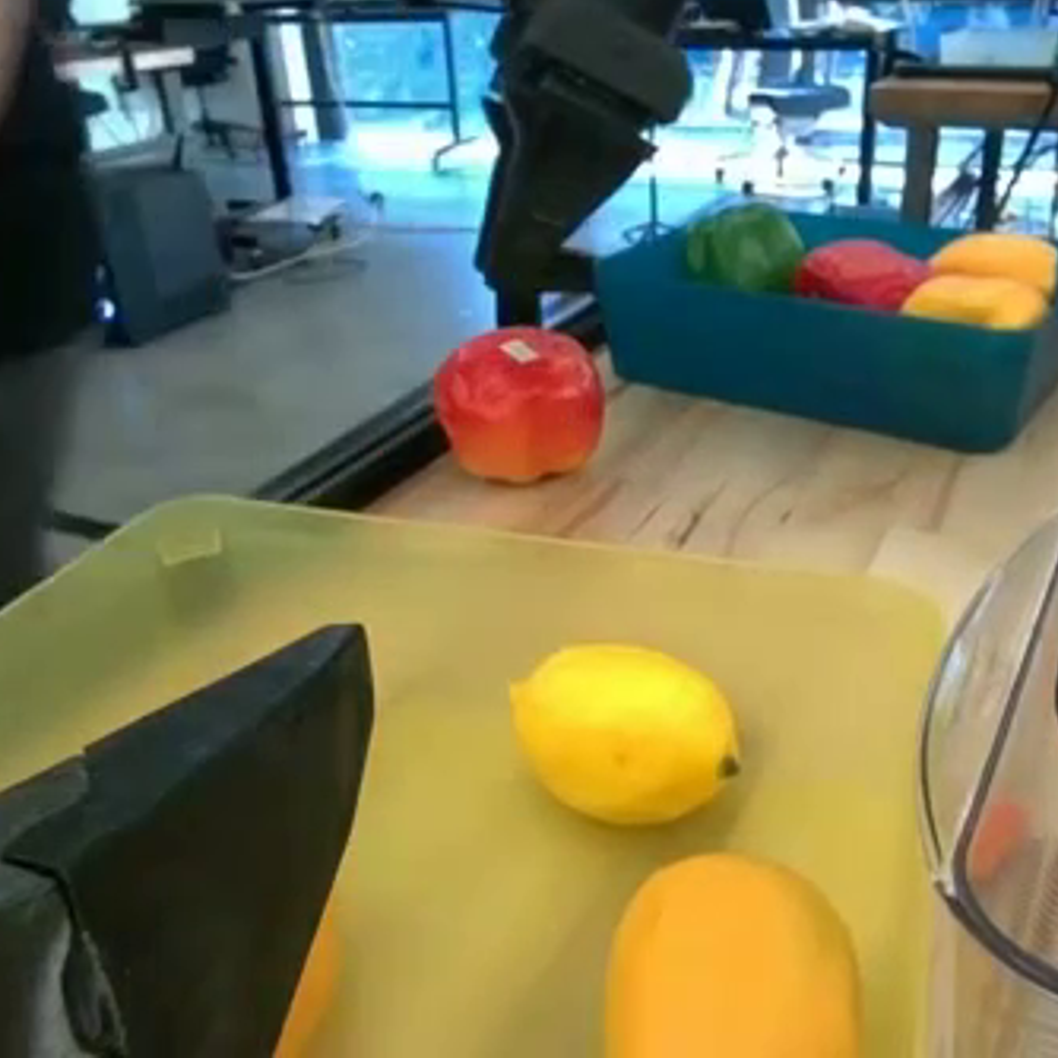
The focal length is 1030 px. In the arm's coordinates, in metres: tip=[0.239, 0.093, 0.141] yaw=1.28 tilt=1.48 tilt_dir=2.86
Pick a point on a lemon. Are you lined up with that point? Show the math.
Lemon: at (622, 714)
Going straight down, the gripper lands: below the image
Gap right in the image ≈ -0.013 m
Gap up in the image ≈ 0.133 m
Image right, in the arm's axes = (cos(yaw), sin(yaw)) = (cos(1.28), sin(1.28)) = (0.287, 0.958)
Image up, in the arm's axes = (-sin(yaw), cos(yaw)) = (-0.958, 0.287)
Move = gap right · image right + gap up · image up = -0.013 · (0.287, 0.958) + 0.133 · (-0.958, 0.287) = (-0.131, 0.026) m
Goal = tip + move = (0.239, 0.093) + (-0.131, 0.026) = (0.108, 0.119) m
Length of the move = √((-0.131)² + 0.026²) = 0.134 m
Lined up (within 0.02 m)? 0.134 ≥ 0.02, so no
